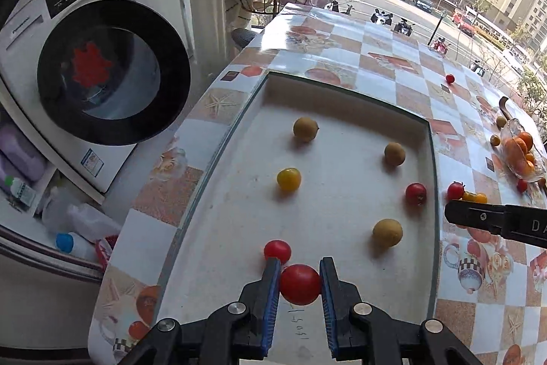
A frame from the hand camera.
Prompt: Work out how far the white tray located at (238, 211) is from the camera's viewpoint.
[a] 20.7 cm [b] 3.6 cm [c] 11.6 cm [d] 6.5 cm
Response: a

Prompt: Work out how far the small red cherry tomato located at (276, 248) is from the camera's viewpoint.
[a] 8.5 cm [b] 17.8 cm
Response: b

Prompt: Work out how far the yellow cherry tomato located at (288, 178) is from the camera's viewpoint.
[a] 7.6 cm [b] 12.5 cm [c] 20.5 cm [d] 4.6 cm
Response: c

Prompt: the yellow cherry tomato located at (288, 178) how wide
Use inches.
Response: 0.9 in

